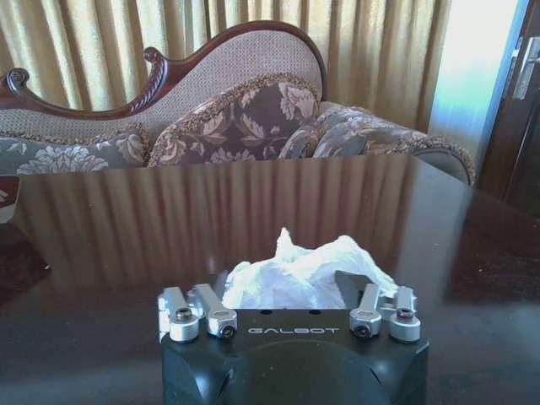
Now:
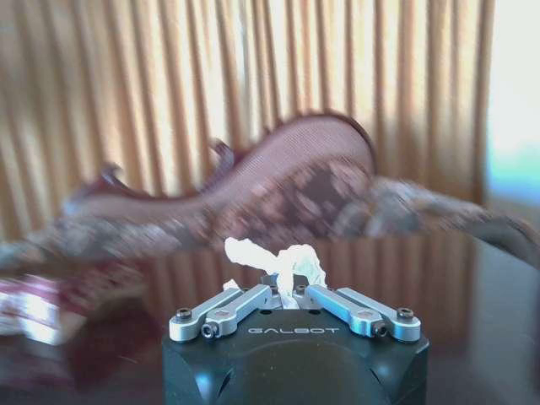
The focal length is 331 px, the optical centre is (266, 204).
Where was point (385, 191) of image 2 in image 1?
[334, 117]
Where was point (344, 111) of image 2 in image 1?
[296, 25]
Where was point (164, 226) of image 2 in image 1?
[89, 145]
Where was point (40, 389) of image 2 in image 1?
out of view
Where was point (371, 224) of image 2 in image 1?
[318, 150]
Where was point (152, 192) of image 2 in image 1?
[74, 107]
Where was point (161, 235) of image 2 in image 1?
[84, 155]
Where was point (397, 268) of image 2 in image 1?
[342, 194]
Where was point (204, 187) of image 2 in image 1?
[136, 102]
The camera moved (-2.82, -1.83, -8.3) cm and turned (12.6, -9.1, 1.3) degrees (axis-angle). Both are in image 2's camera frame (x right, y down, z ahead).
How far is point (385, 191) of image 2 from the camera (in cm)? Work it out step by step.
In image 1: (334, 117)
Lens distortion: small
Corrected for the turn = (334, 117) rotated by (-12.6, 9.1, -1.3) degrees = (387, 188)
Parallax in y = 188 - 191 = -3 px, too small to triangulate
Depth by eye: about 140.9 cm
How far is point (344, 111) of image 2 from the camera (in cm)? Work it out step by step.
In image 1: (296, 25)
Lens distortion: small
Corrected for the turn = (296, 25) rotated by (-12.6, 9.1, -1.3) degrees = (342, 106)
Parallax in y = 106 - 111 = -5 px, too small to triangulate
Depth by eye: about 221.1 cm
